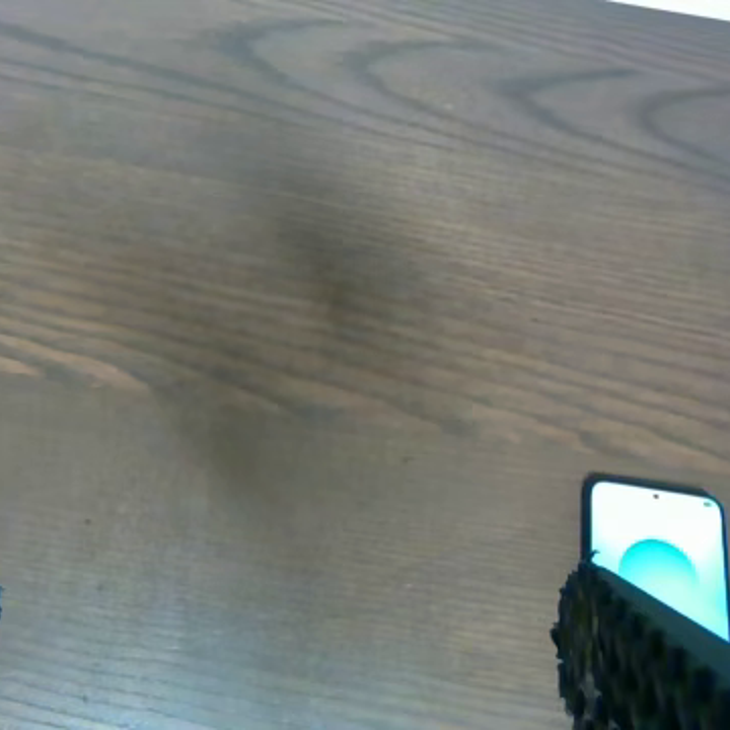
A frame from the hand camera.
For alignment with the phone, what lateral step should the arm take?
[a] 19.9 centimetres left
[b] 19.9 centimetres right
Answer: b
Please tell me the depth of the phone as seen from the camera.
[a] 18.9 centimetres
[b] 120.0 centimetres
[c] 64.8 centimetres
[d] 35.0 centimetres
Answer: d
